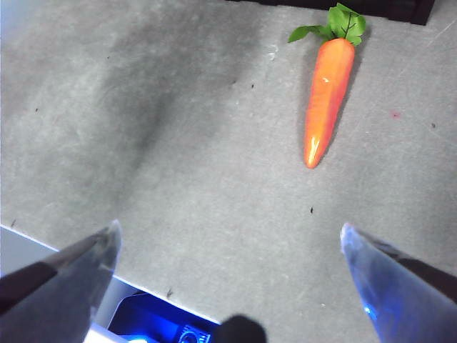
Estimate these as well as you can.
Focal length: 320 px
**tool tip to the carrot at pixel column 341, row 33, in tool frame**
4.7 inches right / 3.3 inches up / 10.6 inches forward.

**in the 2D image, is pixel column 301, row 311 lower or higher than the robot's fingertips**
Lower.

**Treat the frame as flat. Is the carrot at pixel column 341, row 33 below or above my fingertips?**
Above.

